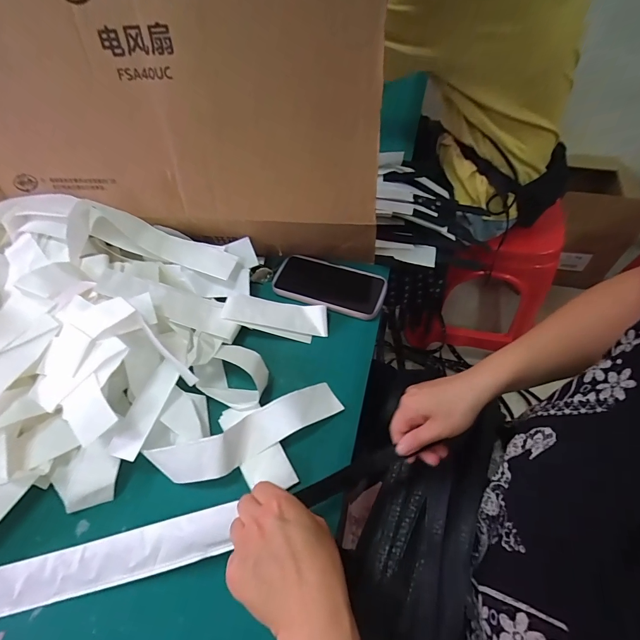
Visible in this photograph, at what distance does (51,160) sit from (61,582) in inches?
21.43

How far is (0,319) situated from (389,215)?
58.1 centimetres

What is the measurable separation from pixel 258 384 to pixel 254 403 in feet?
0.078

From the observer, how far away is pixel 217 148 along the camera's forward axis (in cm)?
47.6

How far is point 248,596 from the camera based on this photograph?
254 millimetres

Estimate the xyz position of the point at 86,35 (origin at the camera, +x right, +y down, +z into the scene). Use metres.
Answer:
(-0.276, -0.338, 0.423)

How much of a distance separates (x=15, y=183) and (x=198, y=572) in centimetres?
61.0

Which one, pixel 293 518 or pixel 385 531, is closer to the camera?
pixel 293 518

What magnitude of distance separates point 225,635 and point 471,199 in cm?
89.8

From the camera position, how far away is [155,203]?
52.3 cm

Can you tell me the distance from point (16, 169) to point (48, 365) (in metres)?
0.333

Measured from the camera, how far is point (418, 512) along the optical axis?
0.449 meters

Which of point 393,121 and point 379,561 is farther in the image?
point 393,121

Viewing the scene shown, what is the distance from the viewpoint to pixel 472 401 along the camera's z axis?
369mm

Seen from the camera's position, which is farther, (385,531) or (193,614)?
(385,531)

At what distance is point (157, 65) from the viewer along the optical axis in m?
0.425

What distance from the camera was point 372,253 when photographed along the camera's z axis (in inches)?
22.29

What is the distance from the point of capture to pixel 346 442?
43.2 centimetres

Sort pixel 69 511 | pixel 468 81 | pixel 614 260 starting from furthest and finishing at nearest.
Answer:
1. pixel 614 260
2. pixel 468 81
3. pixel 69 511

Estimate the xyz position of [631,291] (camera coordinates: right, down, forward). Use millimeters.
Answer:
(301, -28, 345)

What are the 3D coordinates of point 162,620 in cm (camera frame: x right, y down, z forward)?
(-15.2, 29.0, 34.4)

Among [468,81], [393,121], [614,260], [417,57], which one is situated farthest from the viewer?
[614,260]

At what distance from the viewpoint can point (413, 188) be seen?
28.03 inches
